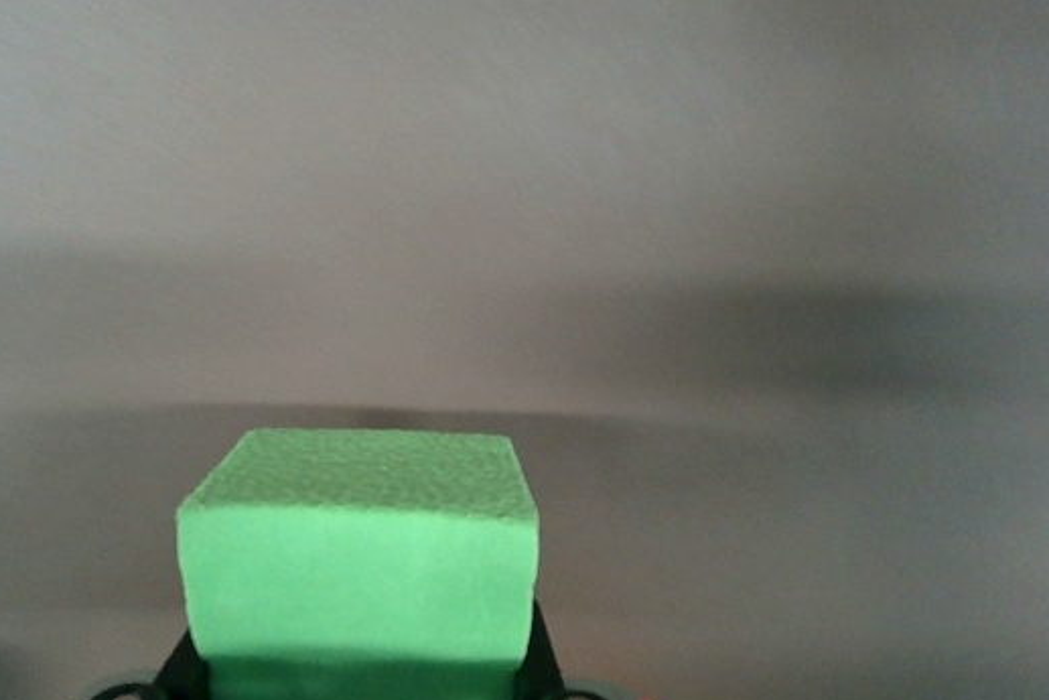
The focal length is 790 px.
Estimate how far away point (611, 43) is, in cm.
21.4
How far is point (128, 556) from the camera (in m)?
0.240
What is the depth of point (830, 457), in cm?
24.1
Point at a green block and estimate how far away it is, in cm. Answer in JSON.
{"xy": [360, 563], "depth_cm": 12.3}
